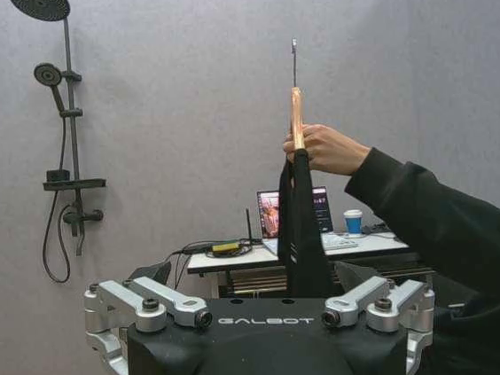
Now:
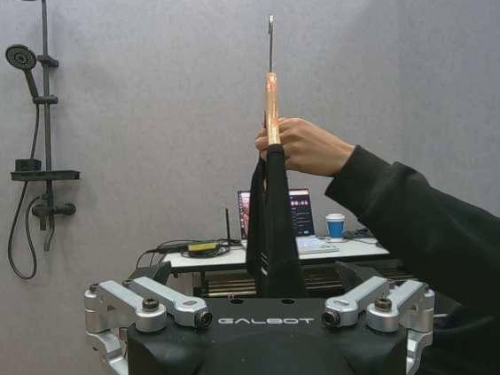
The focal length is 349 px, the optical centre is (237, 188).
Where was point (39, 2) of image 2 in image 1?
[61, 22]
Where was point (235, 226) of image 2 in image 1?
[256, 226]
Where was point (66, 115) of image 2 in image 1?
[90, 126]
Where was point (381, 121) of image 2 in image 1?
[395, 116]
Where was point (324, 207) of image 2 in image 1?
[342, 204]
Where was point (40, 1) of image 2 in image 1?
[62, 21]
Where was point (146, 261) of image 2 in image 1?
[172, 262]
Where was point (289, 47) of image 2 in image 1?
[301, 49]
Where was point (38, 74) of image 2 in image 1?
[63, 89]
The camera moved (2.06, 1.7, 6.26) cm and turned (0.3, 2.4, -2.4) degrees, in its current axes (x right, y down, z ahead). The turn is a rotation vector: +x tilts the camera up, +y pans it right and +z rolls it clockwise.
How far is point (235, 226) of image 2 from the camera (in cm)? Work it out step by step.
In image 1: (256, 226)
Lens distortion: small
Corrected for the turn = (256, 226) rotated by (-0.3, -2.4, 2.4) degrees = (240, 228)
Shift in x = 240 - 235 = 5 px, too small to triangulate
Estimated depth ~ 176.5 cm
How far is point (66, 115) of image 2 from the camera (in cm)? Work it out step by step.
In image 1: (90, 126)
Lens distortion: small
Corrected for the turn = (90, 126) rotated by (-0.3, -2.4, 2.4) degrees = (75, 120)
Shift in x = 75 - 66 = 9 px, too small to triangulate
Estimated depth ~ 169.7 cm
